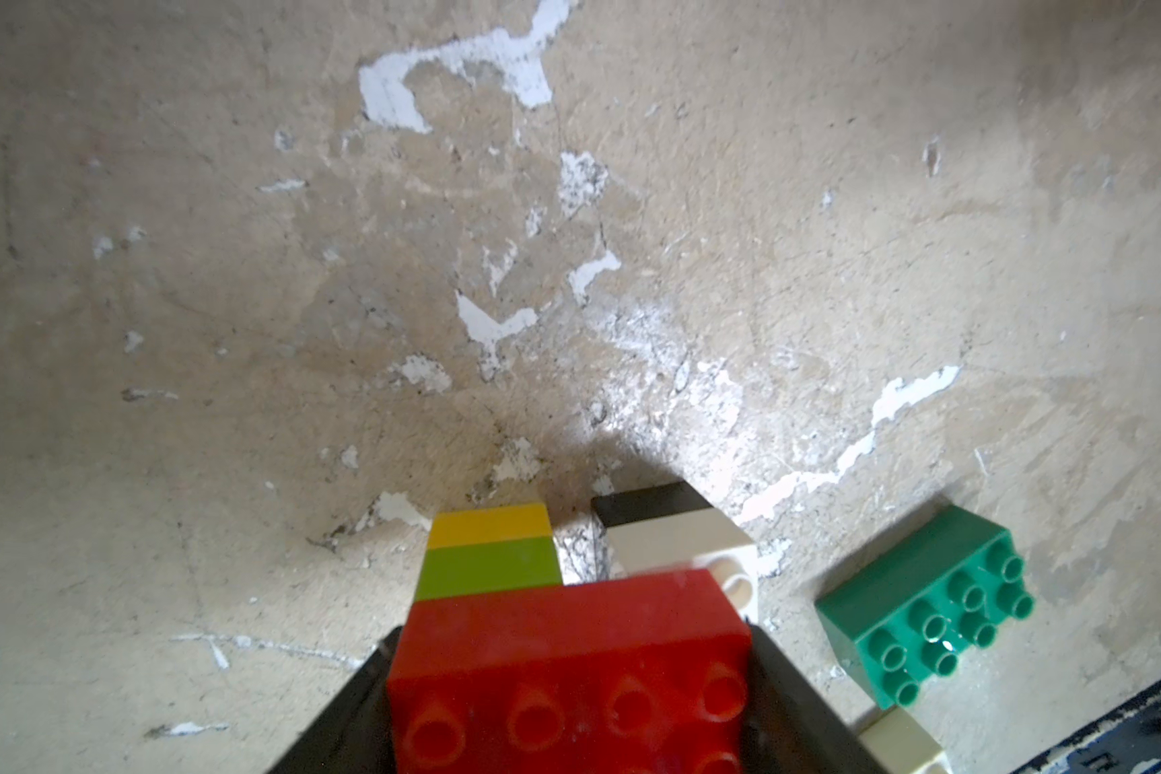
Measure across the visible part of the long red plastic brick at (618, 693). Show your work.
True size ~ 5.9 cm
Edge pixels: (393, 720), (745, 678)
Size in pixels = sqrt((745 - 393)**2 + (720 - 678)**2) = 354 px
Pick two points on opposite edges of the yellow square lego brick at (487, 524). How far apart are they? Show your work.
True size ~ 3.1 cm
Edge pixels: (430, 531), (549, 518)
Size in pixels = sqrt((549 - 430)**2 + (531 - 518)**2) = 120 px
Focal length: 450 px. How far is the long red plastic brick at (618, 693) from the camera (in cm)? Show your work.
Distance = focal length * true size / size in pixels = 450 * 5.9 / 354 = 7.5 cm
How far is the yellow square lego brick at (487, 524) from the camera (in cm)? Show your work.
Distance = focal length * true size / size in pixels = 450 * 3.1 / 120 = 11.6 cm
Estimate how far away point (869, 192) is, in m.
0.137
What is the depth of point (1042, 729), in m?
0.202
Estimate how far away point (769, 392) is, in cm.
14.3
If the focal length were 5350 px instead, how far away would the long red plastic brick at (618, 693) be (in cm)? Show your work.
Distance = focal length * true size / size in pixels = 5350 * 5.9 / 354 = 89.2 cm
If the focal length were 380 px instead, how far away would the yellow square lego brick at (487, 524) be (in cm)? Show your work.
Distance = focal length * true size / size in pixels = 380 * 3.1 / 120 = 9.8 cm
